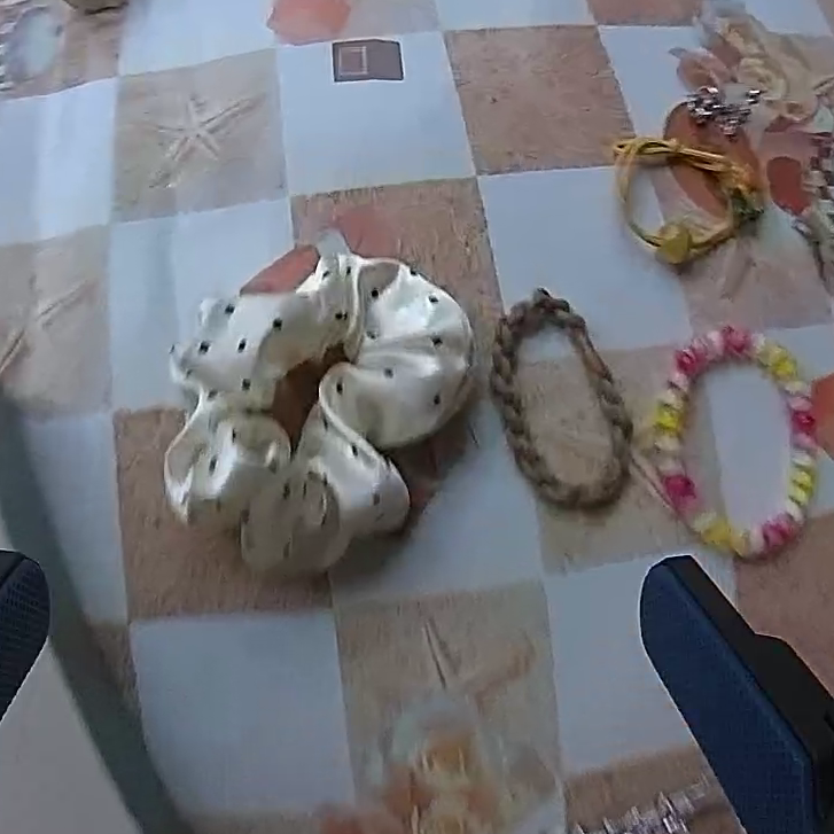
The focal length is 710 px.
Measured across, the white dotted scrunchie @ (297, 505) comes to 56 mm.
